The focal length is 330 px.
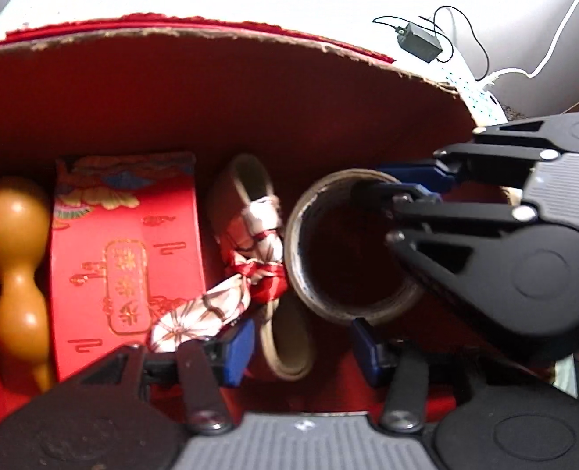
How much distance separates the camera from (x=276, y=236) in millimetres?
166

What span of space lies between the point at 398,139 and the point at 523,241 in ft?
0.520

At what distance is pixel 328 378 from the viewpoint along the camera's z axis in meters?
0.205

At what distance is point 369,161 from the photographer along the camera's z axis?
0.246m

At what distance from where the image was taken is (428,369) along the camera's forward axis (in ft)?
0.285

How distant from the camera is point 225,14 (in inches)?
12.08

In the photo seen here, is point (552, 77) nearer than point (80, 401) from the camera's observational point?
No

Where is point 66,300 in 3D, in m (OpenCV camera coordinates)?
(-0.105, 0.029, 0.125)

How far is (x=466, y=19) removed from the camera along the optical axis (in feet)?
1.739

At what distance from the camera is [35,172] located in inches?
5.66

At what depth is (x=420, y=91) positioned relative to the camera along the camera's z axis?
0.170 m

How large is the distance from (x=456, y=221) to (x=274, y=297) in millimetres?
94

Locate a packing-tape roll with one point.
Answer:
[354, 243]

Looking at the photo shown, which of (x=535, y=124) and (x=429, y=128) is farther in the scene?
(x=429, y=128)

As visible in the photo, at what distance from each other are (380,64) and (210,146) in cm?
10.5

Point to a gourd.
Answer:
(16,256)

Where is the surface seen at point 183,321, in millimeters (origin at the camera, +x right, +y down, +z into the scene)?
(-46, 37, 134)

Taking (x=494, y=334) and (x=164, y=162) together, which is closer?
(x=494, y=334)

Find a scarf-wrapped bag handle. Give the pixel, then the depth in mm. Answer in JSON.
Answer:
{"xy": [253, 234], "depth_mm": 165}

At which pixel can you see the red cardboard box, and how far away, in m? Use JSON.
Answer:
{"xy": [218, 98], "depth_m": 0.147}

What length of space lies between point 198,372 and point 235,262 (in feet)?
0.297
